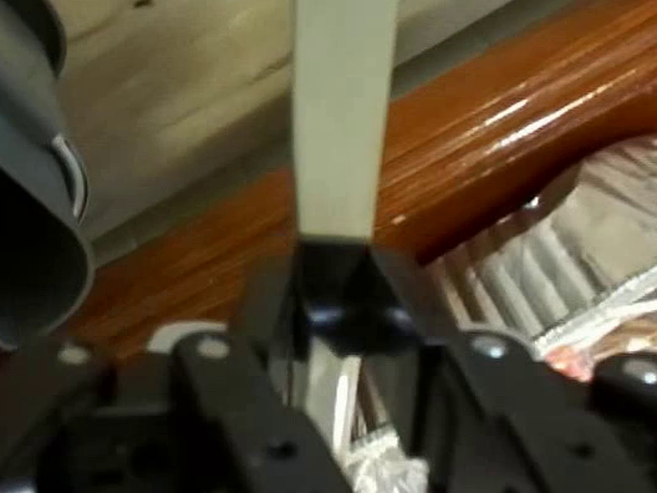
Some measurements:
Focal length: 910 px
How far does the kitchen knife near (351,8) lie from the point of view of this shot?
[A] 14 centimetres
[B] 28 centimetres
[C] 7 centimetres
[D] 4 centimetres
A
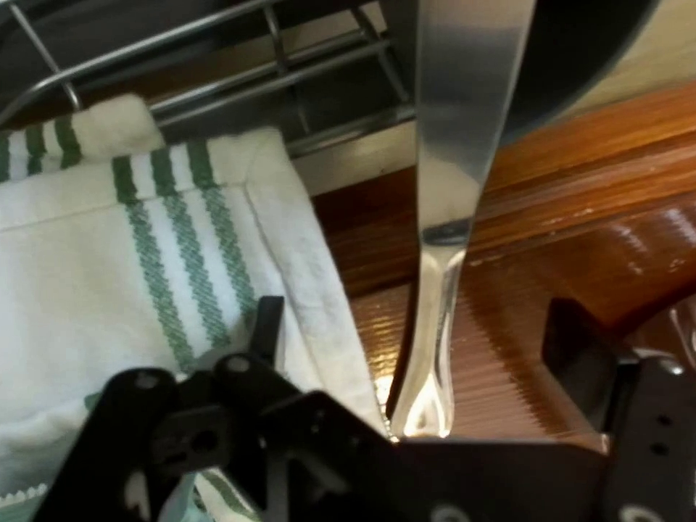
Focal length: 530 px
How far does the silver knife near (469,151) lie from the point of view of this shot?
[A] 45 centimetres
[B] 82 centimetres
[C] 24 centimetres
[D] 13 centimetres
D
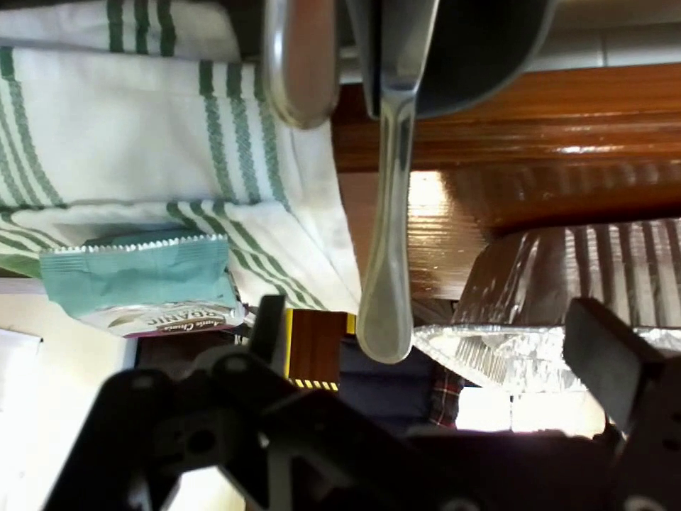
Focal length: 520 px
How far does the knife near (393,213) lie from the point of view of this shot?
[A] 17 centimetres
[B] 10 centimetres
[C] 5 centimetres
A
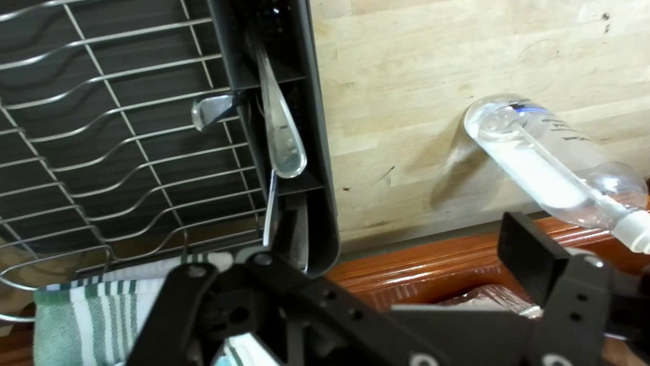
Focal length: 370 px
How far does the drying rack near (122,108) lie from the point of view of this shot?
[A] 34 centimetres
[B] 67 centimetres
A
